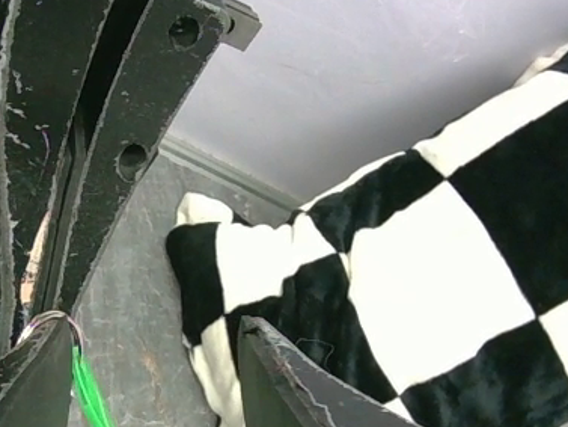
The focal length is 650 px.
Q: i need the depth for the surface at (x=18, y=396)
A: ~9 centimeters
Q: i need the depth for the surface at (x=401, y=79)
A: ~83 centimeters
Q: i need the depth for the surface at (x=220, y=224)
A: ~72 centimeters
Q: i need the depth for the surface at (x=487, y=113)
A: ~71 centimeters
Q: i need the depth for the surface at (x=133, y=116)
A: ~15 centimeters
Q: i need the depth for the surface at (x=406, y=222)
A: ~66 centimeters
